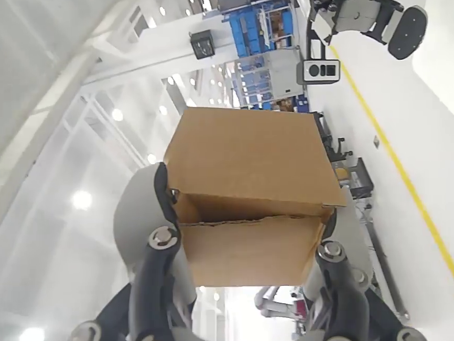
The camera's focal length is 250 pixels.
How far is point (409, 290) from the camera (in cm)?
245.1
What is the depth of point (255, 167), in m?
0.116
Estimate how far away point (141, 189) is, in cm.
10.1
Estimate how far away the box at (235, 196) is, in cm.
10.5
